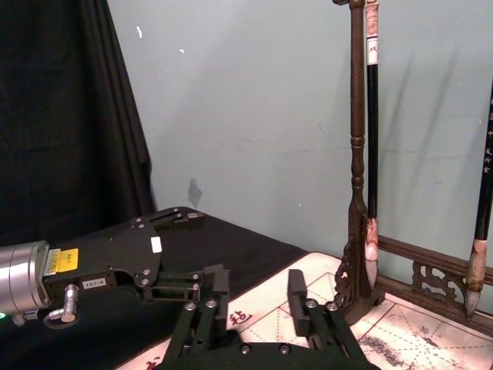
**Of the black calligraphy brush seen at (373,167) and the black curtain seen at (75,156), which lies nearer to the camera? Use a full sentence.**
Looking at the black calligraphy brush seen at (373,167) and the black curtain seen at (75,156), what sits nearer the lens is the black calligraphy brush.

